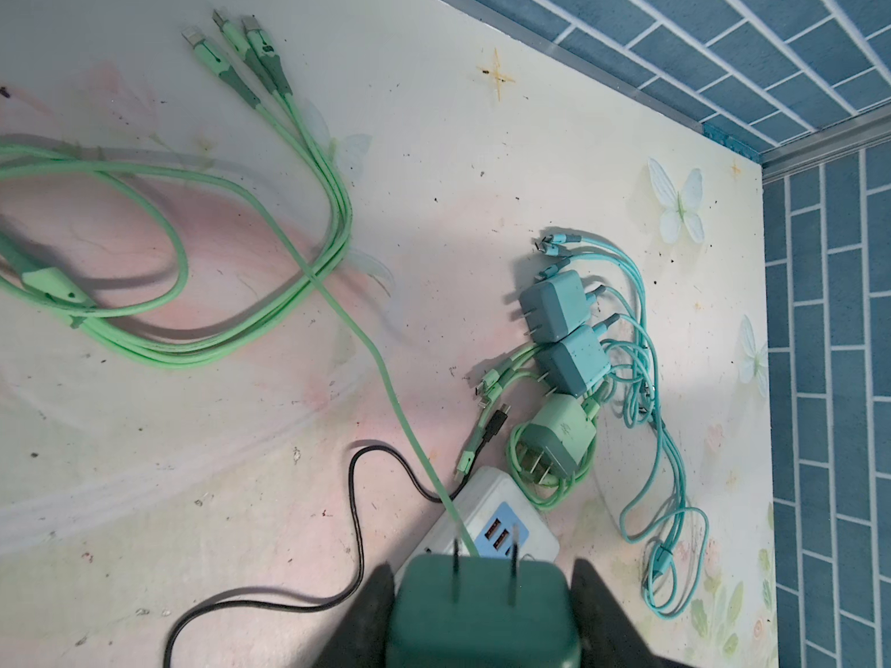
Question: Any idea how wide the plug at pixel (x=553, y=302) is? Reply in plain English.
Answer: I'd say 5 centimetres.

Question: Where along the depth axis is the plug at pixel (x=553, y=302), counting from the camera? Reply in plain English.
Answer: 29 centimetres or so.

